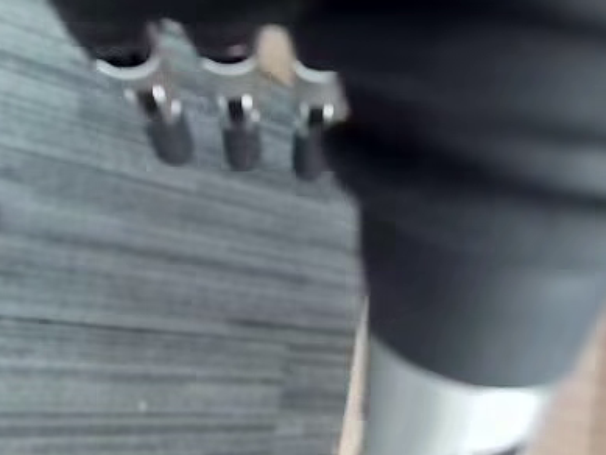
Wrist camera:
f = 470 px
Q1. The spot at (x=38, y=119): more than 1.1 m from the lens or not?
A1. No

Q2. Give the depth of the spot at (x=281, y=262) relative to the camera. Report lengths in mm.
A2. Approx. 659 mm

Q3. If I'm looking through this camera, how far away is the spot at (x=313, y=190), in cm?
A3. Approx. 68.7 cm

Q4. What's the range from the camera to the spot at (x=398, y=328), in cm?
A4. Approx. 6.4 cm

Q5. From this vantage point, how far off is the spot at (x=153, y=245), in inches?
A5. Approx. 22.6 in

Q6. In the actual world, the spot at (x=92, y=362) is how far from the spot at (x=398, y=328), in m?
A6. Approx. 0.555 m

